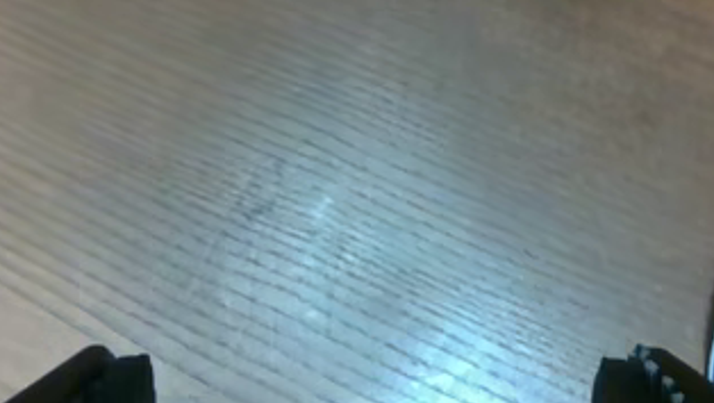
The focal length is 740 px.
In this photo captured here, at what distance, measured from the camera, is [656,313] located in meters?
0.24

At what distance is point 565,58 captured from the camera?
0.734 ft

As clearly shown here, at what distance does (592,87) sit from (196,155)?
0.13 metres

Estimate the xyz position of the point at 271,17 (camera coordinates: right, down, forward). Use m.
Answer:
(-0.028, -0.061, 0.240)

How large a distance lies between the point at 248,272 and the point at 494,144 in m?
0.10

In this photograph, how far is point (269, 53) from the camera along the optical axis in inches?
9.60

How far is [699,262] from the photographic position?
0.757 feet

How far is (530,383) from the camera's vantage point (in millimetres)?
253

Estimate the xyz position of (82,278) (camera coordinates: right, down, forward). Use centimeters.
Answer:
(-10.2, 2.8, 28.2)

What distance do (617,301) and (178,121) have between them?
159 millimetres

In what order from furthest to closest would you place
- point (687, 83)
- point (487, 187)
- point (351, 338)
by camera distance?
point (351, 338), point (487, 187), point (687, 83)

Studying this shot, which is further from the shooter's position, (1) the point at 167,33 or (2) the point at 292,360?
(2) the point at 292,360

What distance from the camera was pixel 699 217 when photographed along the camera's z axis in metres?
0.23

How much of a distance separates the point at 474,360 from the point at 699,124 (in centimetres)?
10.6

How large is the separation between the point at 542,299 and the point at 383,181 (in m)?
0.07

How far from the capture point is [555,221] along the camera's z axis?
0.779 feet

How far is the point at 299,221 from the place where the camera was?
257 mm

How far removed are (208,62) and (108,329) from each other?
0.360 feet

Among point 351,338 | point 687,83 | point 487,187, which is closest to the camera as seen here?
point 687,83

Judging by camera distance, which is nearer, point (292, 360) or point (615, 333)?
point (615, 333)

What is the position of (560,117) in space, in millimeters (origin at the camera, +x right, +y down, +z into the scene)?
(64, -27, 229)

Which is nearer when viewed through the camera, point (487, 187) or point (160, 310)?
point (487, 187)

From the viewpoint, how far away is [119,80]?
0.847 ft
